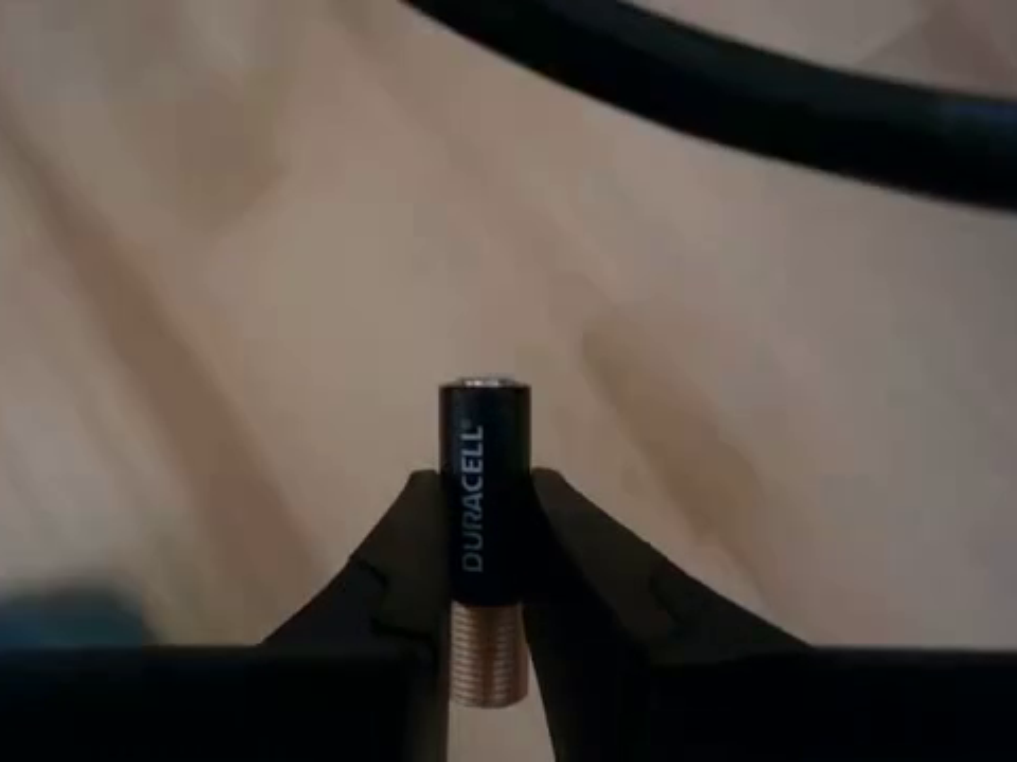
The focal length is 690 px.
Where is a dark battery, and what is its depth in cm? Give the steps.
Position in the image: (486, 403)
Edges: (485, 377), (485, 606)
Size in pixels = 606 - 377 = 229 px
Actual size ~ 3.2 cm
Depth = focal length * actual size / size in pixels = 690 * 3.2 / 229 = 9.6 cm
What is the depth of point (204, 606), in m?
0.241
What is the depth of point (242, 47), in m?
0.238
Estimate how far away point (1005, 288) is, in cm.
18.3
